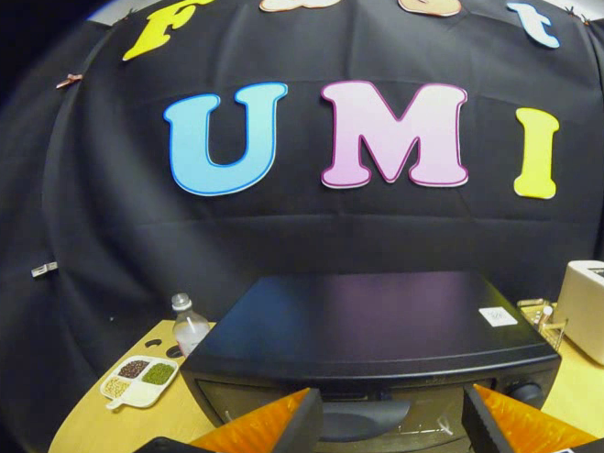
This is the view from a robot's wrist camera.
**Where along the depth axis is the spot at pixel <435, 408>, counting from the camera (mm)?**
168 mm.

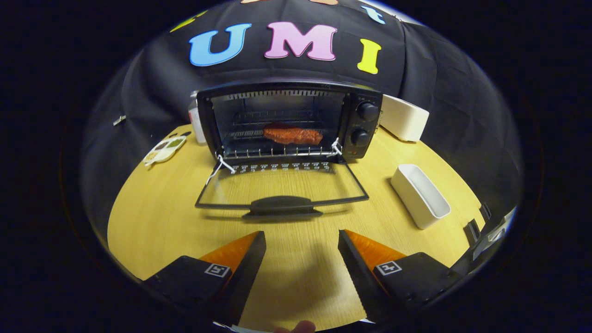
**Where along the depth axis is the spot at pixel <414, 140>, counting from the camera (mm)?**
453 mm.

